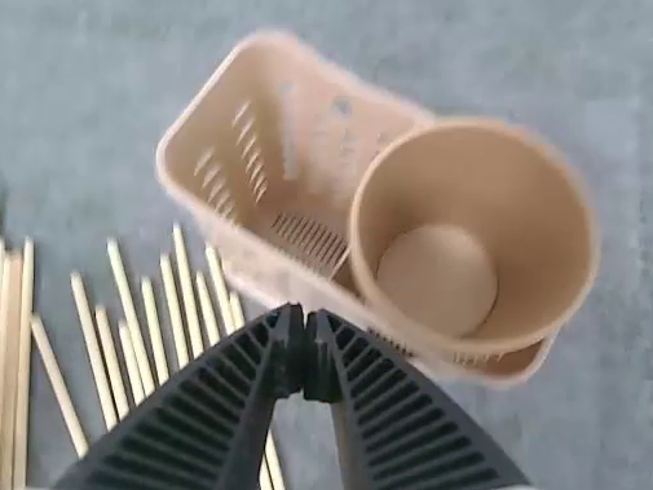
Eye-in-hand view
distance camera the basket located at 267,163
Options: 7 centimetres | 15 centimetres | 3 centimetres | 32 centimetres
Answer:
32 centimetres
How far from the camera would you say the upright cup located at 468,241 is?
Options: 38 centimetres | 25 centimetres
Answer:
25 centimetres
Give the depth of the point at 42,332 relative to the camera.
Options: 34 centimetres | 68 centimetres
Answer:
34 centimetres
Give the depth of the point at 556,287 relative to the camera.
Options: 19 centimetres | 8 centimetres | 12 centimetres | 5 centimetres
Answer:
19 centimetres
